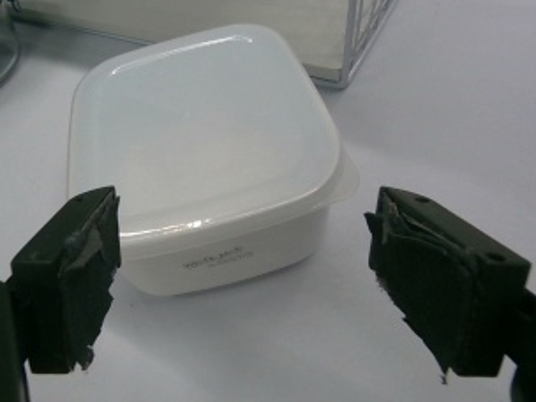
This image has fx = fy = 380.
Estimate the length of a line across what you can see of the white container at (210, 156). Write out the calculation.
Real size ≈ 13.0 cm
Edges: (165, 43), (243, 279)
Size in the image = √((243 - 165)² + (279 - 43)²) = 249 px
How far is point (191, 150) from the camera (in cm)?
16.1
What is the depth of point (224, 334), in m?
0.18
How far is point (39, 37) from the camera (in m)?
0.37
